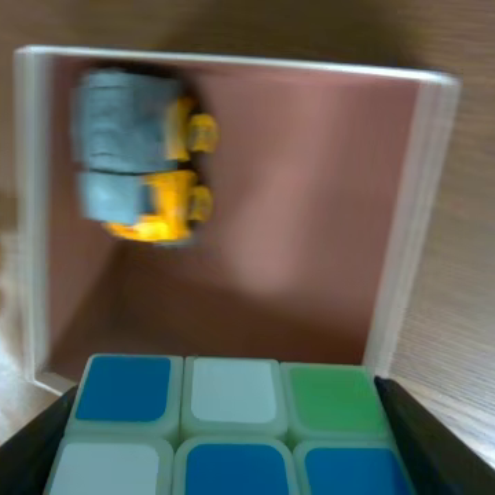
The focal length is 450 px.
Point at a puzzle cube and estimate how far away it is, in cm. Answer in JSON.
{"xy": [226, 465], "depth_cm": 6.8}
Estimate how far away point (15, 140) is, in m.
0.360
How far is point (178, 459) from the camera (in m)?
0.069
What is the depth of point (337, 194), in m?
0.260
